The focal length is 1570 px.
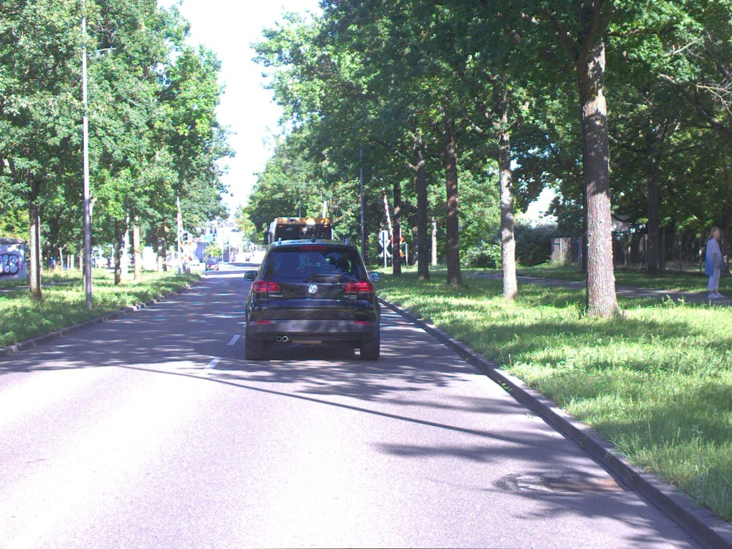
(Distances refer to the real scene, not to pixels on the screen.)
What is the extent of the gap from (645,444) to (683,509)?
1944 millimetres

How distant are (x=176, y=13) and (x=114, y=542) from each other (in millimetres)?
46806

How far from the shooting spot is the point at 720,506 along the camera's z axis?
8498 mm

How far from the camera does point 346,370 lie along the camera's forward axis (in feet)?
65.3

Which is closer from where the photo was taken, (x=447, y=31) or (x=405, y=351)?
(x=405, y=351)

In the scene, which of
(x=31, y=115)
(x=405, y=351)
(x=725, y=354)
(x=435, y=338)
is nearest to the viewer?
(x=725, y=354)

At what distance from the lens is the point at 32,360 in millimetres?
23727

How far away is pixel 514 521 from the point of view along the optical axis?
896 cm

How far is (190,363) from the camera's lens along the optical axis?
69.3ft

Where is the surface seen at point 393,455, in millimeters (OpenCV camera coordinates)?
(204, 1352, 11790)

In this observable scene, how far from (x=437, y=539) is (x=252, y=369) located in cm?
1167

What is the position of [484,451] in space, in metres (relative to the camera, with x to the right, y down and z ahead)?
(0.92, 1.36, 12.15)

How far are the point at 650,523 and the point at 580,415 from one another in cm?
466

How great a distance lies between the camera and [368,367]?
66.5 ft

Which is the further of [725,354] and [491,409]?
[725,354]

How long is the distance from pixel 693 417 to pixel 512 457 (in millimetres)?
1490

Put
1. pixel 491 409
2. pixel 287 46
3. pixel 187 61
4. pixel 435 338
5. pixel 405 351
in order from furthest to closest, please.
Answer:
pixel 187 61 → pixel 287 46 → pixel 435 338 → pixel 405 351 → pixel 491 409

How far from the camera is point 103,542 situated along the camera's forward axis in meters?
8.28

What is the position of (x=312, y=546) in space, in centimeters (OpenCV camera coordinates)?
(-28, 140, 814)

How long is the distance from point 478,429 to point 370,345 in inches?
300

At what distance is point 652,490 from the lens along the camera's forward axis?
974 centimetres

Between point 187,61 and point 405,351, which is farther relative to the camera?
point 187,61

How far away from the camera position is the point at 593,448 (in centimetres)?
1201
